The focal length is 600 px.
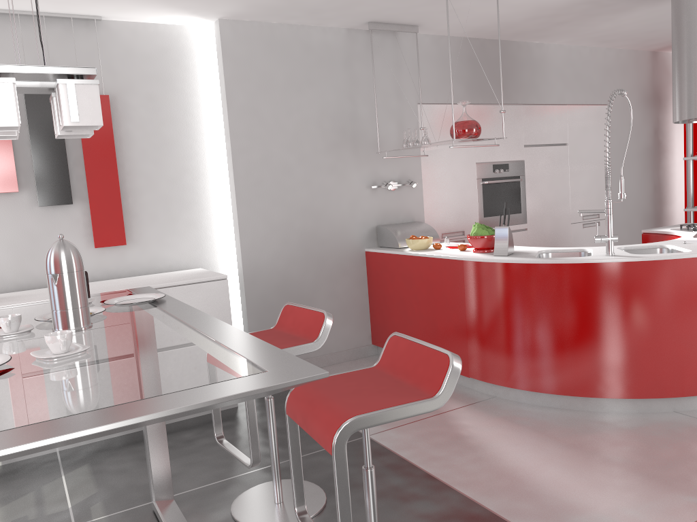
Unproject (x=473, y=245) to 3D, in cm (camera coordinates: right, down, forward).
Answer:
(82, -11, 398)

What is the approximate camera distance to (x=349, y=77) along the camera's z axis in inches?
185

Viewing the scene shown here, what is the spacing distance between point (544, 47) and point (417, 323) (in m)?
3.12

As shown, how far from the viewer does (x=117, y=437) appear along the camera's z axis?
3.59 m

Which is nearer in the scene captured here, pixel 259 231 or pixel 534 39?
pixel 259 231

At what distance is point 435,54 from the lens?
5.09 metres

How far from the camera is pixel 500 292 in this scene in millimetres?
3614

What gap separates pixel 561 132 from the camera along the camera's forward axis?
19.3 ft

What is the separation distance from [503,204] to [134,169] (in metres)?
3.23

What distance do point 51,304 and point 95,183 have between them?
2.45 metres

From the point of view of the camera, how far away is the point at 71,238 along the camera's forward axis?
399 centimetres

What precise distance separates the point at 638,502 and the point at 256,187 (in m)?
3.07

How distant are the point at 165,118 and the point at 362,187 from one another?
5.14 ft

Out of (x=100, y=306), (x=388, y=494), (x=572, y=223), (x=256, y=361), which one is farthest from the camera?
(x=572, y=223)

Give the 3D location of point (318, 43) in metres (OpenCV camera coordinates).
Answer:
(-0.22, -1.64, 4.55)

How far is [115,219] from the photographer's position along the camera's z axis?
4062 millimetres

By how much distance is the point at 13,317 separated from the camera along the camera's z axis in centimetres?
177

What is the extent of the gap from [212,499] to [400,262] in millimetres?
2249

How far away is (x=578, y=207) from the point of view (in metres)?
6.07

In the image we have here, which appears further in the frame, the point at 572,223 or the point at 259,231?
the point at 572,223

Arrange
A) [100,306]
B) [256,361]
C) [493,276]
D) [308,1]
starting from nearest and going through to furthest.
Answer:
[256,361], [100,306], [493,276], [308,1]

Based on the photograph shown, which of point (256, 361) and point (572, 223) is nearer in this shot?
point (256, 361)

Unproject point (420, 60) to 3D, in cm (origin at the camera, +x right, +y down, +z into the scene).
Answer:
(60, -167, 502)
